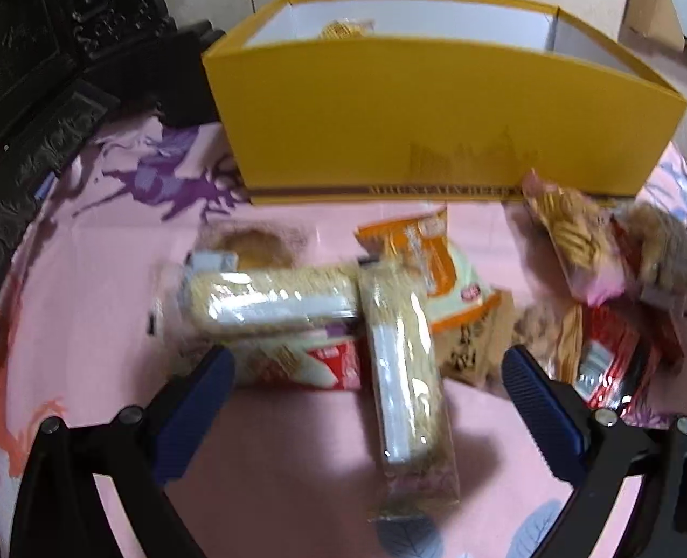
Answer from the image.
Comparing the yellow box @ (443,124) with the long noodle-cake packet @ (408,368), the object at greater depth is the yellow box.
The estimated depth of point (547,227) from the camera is 169 millimeters.
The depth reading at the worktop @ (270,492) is 137 millimeters.
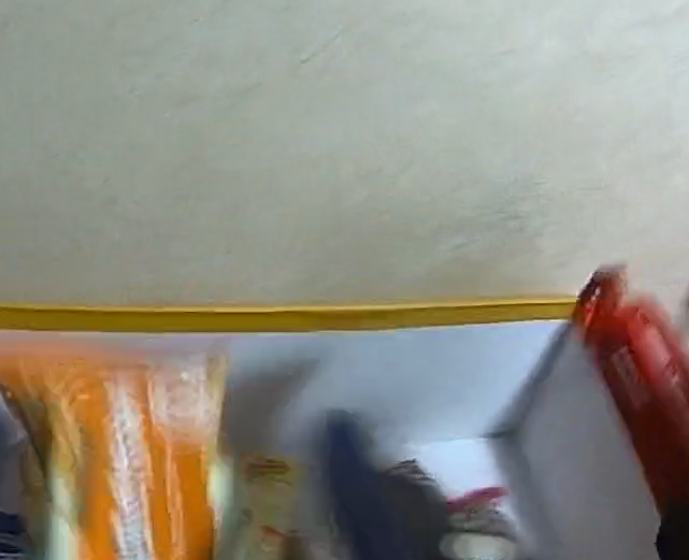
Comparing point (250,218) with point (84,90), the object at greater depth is point (250,218).
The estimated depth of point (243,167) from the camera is 247 millimeters.
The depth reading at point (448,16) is 231 millimeters.
